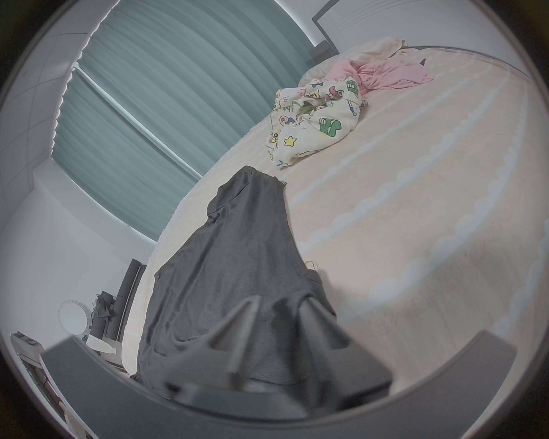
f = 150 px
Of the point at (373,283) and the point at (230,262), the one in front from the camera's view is the point at (373,283).
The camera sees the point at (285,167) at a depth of eleven inches.
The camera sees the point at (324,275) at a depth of five inches.
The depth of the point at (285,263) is six inches.
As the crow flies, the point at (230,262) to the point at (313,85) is seventeen inches.
